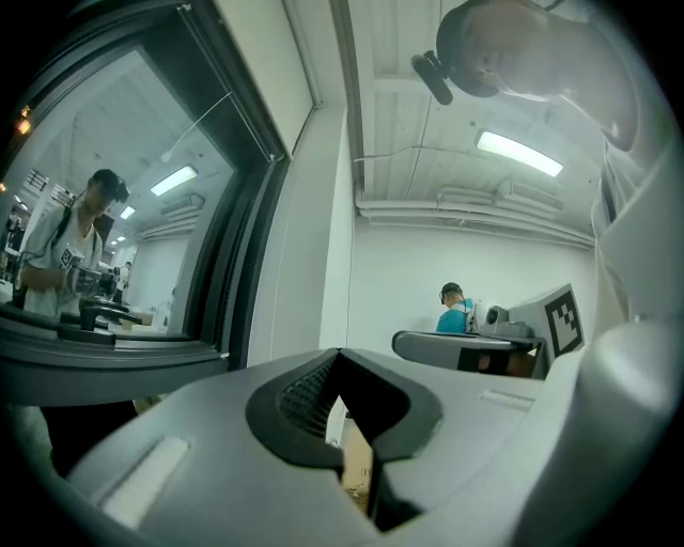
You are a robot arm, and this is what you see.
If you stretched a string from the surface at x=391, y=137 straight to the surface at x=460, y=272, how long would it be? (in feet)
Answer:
6.3 feet
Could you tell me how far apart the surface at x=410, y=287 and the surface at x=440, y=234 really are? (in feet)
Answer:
3.2 feet
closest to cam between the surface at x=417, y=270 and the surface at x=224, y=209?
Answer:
the surface at x=224, y=209
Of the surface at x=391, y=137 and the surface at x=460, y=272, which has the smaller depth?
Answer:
the surface at x=391, y=137
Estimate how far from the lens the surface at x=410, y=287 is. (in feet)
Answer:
6.6 feet
